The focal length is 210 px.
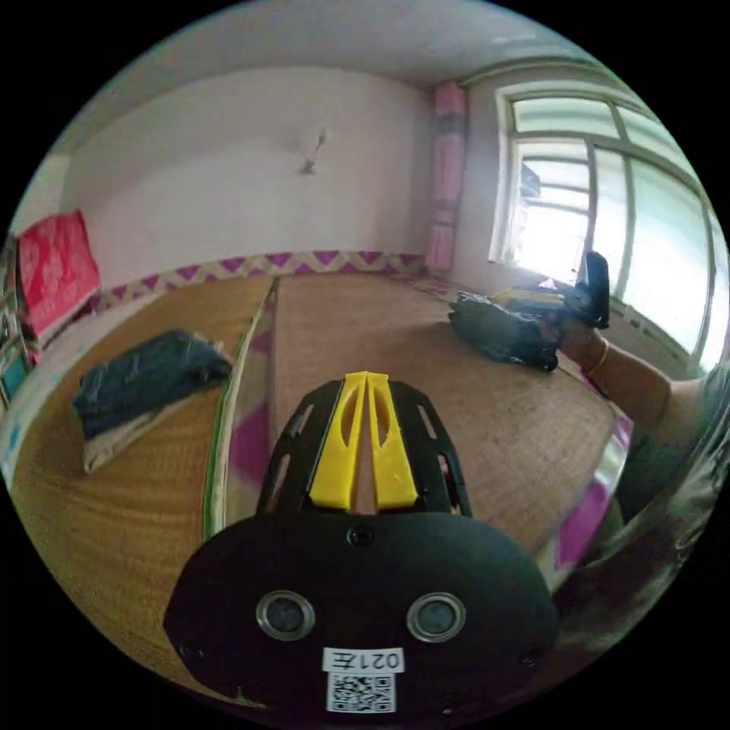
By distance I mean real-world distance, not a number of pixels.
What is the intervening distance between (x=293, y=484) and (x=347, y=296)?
105.8 cm

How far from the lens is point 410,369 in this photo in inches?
20.13

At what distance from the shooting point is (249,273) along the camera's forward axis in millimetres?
1449

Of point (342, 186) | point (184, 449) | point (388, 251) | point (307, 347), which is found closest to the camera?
point (184, 449)

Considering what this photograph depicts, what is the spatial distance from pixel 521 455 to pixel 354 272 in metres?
1.707

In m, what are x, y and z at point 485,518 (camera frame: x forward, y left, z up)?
(0.218, -0.155, -0.193)

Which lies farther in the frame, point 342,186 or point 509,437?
point 342,186

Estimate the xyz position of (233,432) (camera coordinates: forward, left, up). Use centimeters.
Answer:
(32.5, 23.6, -10.7)

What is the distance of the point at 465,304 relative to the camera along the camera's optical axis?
2.132 feet

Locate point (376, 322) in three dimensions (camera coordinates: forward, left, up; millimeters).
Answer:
(752, -34, 172)

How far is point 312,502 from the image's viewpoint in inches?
2.40

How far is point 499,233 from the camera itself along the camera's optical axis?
1.213 meters

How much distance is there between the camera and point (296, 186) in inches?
48.83

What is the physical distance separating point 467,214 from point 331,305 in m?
1.456

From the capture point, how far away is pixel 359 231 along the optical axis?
1598 mm

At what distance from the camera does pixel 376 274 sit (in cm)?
166.5

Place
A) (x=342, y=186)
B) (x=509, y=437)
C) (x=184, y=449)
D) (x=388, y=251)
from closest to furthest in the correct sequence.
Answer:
(x=184, y=449) < (x=509, y=437) < (x=342, y=186) < (x=388, y=251)

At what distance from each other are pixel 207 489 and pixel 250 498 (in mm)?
62

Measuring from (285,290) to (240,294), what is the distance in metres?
0.245

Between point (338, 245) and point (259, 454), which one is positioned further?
point (338, 245)

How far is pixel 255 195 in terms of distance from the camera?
116.3cm

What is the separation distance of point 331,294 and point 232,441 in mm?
890

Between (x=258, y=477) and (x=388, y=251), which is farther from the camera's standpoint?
(x=388, y=251)
